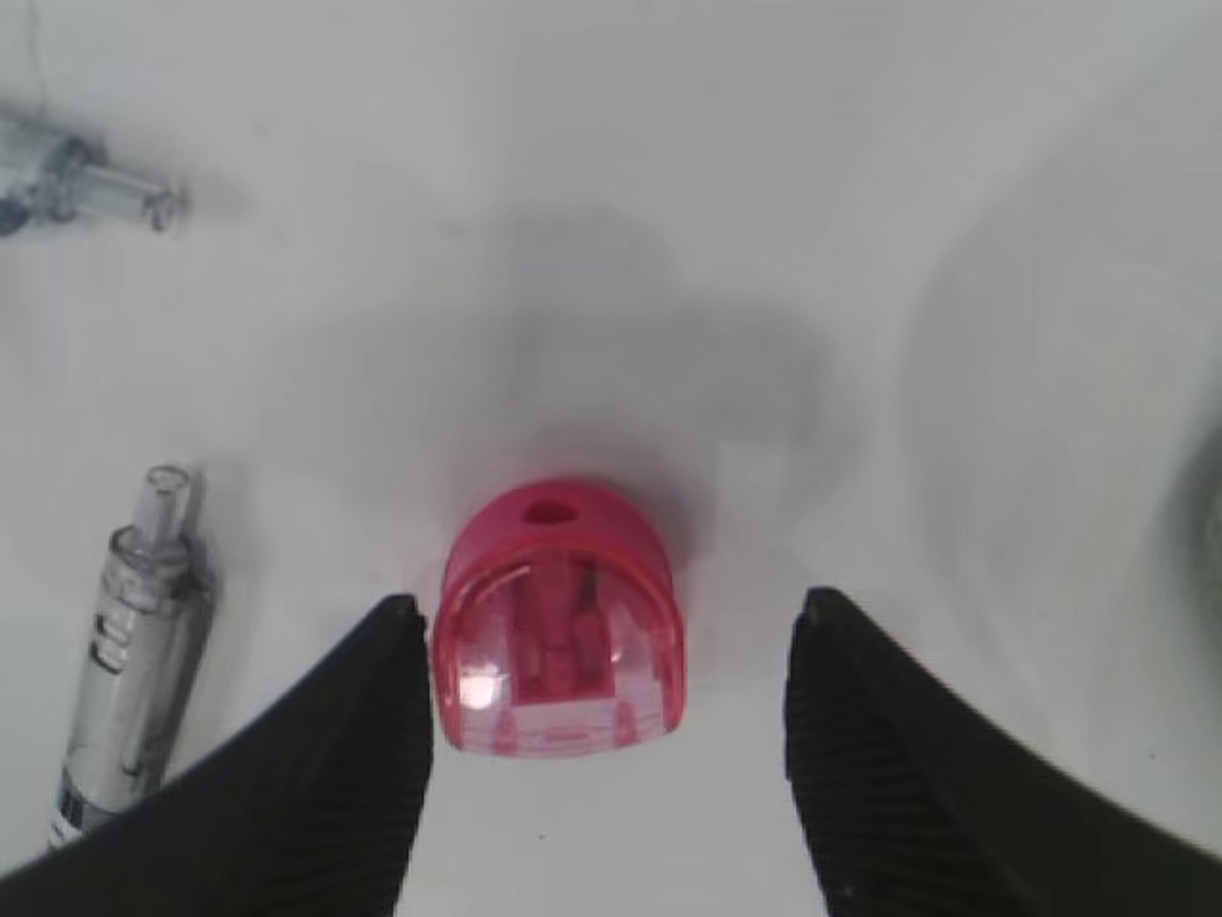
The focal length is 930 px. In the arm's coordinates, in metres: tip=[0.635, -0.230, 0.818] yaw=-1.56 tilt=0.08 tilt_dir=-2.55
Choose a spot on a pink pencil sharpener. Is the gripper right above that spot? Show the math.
Pink pencil sharpener: at (558, 619)
Going straight down, the gripper lands at: (602, 573)
Error right in the image ~ -0.006 m
Error up in the image ~ -0.008 m
Image right, in the arm's axes = (cos(yaw), sin(yaw)) = (cos(-1.56), sin(-1.56)) = (0.011, -1.000)
Image up, in the arm's axes = (-sin(yaw), cos(yaw)) = (1.000, 0.011)
Move = error right * image right + error up * image up = -0.006 * (0.011, -1.000) + (-0.008) * (1.000, 0.011) = (-0.008, 0.006) m
Goal = tip + move = (0.635, -0.230) + (-0.008, 0.006) = (0.627, -0.224) m
Length of the move = sqrt((-0.008)**2 + 0.006**2) = 0.010 m
Lined up (within 0.02 m)? 0.010 < 0.02, so yes
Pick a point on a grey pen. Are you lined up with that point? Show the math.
Grey pen: at (136, 648)
Going straight down, the gripper lands at: (602, 573)
Error right in the image ~ -0.068 m
Error up in the image ~ -0.016 m
Image right, in the arm's axes = (cos(yaw), sin(yaw)) = (cos(-1.56), sin(-1.56)) = (0.011, -1.000)
Image up, in the arm's axes = (-sin(yaw), cos(yaw)) = (1.000, 0.011)
Move = error right * image right + error up * image up = -0.068 * (0.011, -1.000) + (-0.016) * (1.000, 0.011) = (-0.017, 0.068) m
Goal = tip + move = (0.635, -0.230) + (-0.017, 0.068) = (0.618, -0.162) m
Length of the move = sqrt((-0.017)**2 + 0.068**2) = 0.070 m
Lined up (within 0.02 m)? 0.070 >= 0.02, so no
